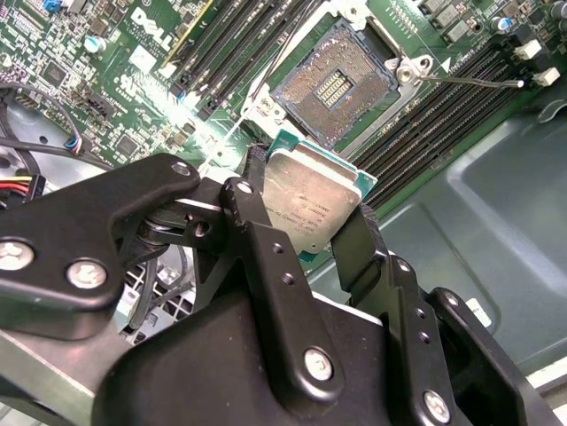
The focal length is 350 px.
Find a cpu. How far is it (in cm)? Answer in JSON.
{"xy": [311, 196], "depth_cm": 14.6}
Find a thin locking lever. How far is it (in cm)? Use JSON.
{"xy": [470, 82], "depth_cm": 20.8}
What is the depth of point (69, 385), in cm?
5.7
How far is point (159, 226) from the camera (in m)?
0.108
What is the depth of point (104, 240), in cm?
7.2
